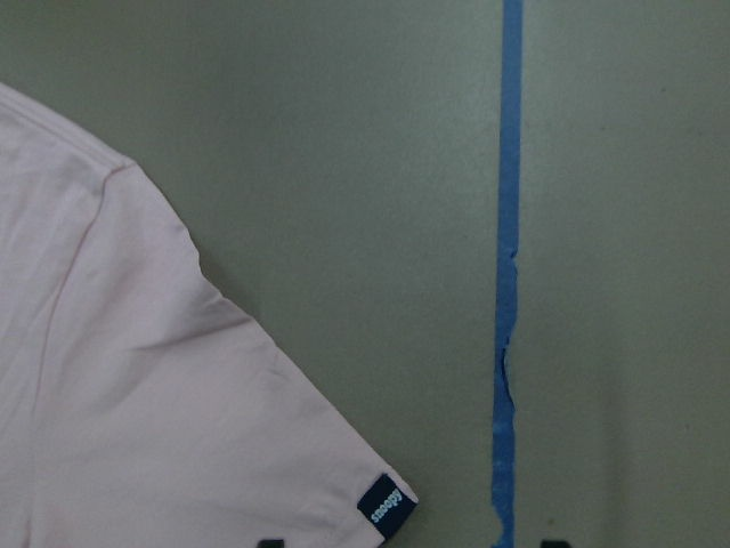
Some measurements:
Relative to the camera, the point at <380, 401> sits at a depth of 0.245 m.
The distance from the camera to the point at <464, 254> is 0.256 m.
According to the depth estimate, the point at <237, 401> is 0.247 m from the camera.
